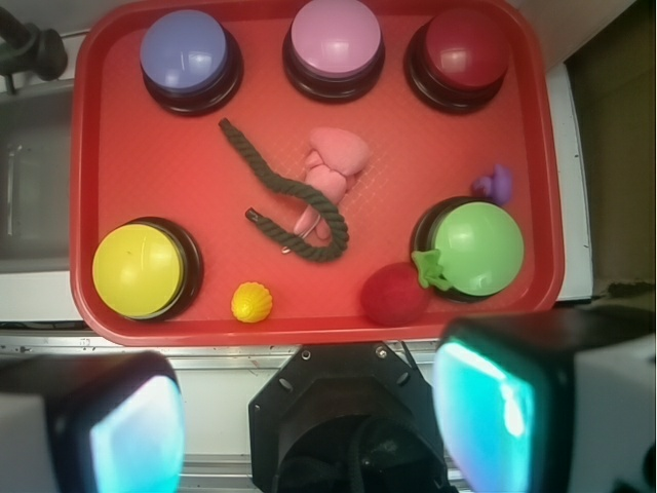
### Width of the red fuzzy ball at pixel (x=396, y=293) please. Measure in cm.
4.9 centimetres

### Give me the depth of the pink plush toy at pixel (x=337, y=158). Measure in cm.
26.0 centimetres

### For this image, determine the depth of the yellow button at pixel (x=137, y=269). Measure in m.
0.252 metres

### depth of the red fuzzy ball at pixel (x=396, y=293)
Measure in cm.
26.3 centimetres

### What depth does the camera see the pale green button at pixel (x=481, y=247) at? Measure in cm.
25.6 centimetres

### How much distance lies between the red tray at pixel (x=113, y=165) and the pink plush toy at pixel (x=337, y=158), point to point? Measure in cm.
19.6 centimetres

